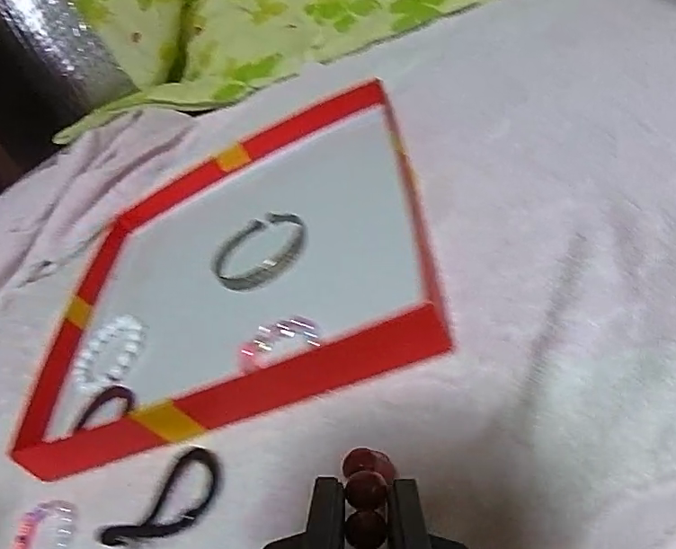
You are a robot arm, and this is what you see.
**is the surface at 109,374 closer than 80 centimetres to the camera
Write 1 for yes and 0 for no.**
1

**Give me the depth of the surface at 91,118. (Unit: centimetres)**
81

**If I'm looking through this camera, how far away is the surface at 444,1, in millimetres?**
601

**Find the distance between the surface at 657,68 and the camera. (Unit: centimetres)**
32

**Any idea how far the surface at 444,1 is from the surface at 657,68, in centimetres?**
34

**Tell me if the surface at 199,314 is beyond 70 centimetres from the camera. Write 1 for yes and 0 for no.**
0

